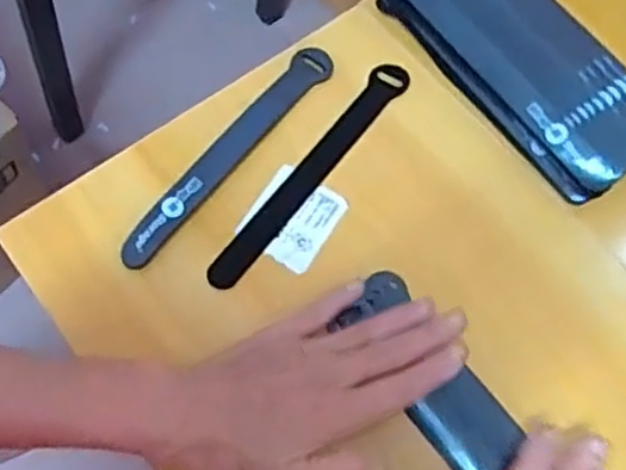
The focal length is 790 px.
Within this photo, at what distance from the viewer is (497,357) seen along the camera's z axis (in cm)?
49.2

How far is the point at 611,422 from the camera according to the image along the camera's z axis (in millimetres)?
490

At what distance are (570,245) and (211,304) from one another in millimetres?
228

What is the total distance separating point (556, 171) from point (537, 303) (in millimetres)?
88

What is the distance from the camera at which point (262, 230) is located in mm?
492

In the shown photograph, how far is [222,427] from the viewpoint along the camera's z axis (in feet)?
1.278

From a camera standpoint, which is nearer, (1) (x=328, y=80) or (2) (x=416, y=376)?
(2) (x=416, y=376)

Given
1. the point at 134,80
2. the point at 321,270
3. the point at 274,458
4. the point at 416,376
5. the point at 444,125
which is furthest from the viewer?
the point at 134,80

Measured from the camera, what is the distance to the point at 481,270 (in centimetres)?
50.6

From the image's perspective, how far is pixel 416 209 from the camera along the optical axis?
513mm

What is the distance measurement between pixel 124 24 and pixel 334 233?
71.3 centimetres

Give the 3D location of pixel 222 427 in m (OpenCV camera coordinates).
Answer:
(-0.044, 0.092, 0.389)

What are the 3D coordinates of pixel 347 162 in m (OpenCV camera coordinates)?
(0.022, -0.047, 0.518)

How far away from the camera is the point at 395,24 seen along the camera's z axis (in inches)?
22.17

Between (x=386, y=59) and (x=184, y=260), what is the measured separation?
0.664ft

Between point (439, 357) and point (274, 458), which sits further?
point (439, 357)

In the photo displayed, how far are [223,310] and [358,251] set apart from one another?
0.091 m

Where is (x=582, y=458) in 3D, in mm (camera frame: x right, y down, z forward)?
(133, 110, 427)

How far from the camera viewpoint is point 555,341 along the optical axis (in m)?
0.500

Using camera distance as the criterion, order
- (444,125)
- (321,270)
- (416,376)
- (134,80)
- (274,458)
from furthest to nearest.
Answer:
(134,80)
(444,125)
(321,270)
(416,376)
(274,458)

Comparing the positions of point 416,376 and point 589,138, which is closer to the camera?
point 416,376

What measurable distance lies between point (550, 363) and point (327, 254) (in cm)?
14.4

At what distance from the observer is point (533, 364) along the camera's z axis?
0.494 meters
